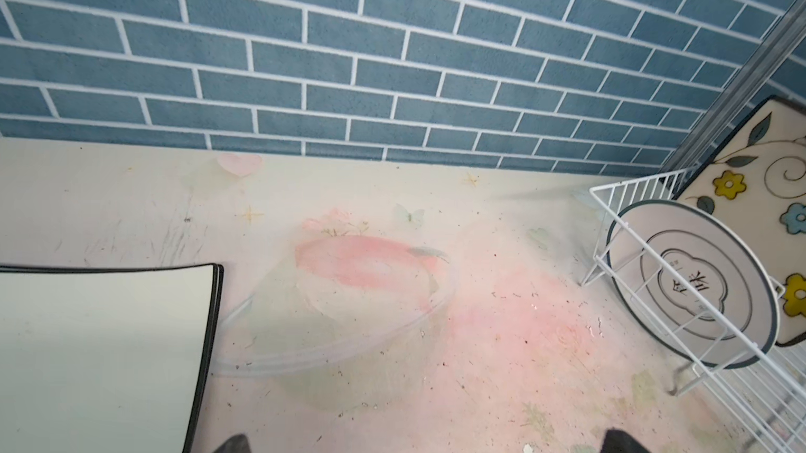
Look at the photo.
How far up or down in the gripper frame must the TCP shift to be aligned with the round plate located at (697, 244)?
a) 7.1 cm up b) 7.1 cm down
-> b
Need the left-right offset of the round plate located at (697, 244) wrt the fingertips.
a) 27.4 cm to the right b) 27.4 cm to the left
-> a
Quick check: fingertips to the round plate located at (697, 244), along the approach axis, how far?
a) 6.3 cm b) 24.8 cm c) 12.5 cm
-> b
